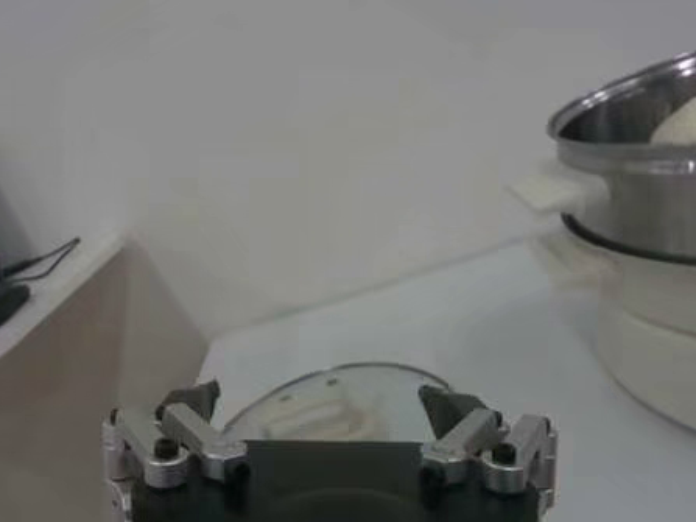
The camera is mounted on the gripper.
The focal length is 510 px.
(1) From the camera, how far is pixel (626, 190) in centimeters?
Solution: Approximately 33.0 centimetres
(2) What distance is pixel (460, 36) from the camera at in centimeters?
Solution: Approximately 65.2 centimetres
(3) between pixel (499, 348) and pixel (522, 396) which is further from camera
Solution: Pixel (499, 348)
(4) Of the two, pixel (517, 172) and pixel (16, 331), which is closest to the camera?
Solution: Pixel (16, 331)
(5) Estimate the camera's range to pixel (632, 116). Report lengths in centimeters.
Solution: Approximately 46.6 centimetres
(6) Checking: how far is pixel (632, 116) from pixel (517, 172) in centimeters?
Solution: Approximately 25.2 centimetres
